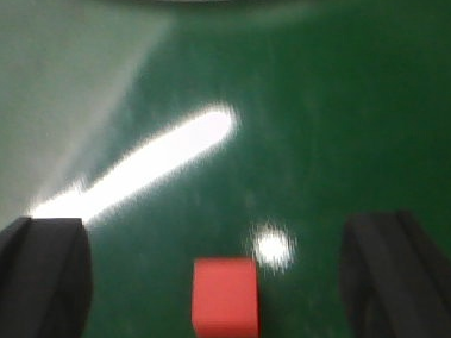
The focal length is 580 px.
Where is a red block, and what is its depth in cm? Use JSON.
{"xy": [225, 289], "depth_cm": 32.8}
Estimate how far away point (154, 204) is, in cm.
40.3
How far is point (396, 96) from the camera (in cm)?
44.0
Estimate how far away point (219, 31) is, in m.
0.495
